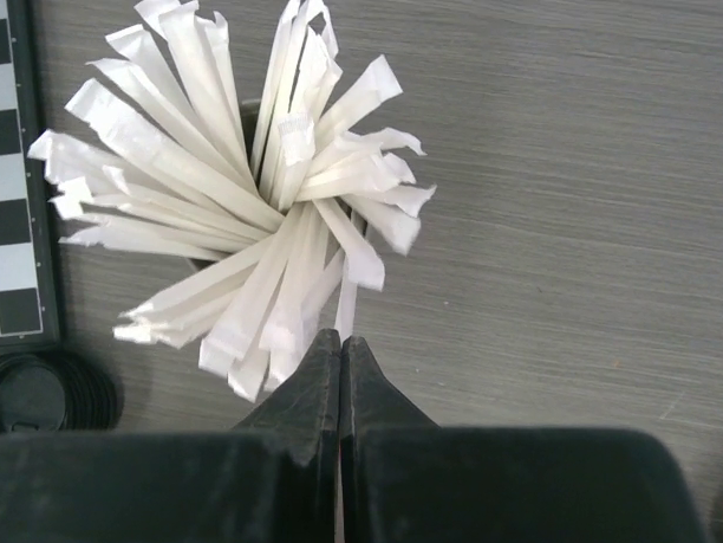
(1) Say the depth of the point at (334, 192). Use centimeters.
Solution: About 21.0 centimeters.
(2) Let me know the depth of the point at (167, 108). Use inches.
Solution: 8.3 inches or so.
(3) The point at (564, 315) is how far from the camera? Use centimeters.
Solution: That's 40.1 centimeters.
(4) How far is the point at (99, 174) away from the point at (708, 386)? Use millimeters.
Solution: approx 440 millimeters
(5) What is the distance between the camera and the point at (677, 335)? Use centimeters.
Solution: The point at (677, 335) sits about 39.7 centimeters away.
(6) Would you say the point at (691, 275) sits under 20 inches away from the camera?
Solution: yes
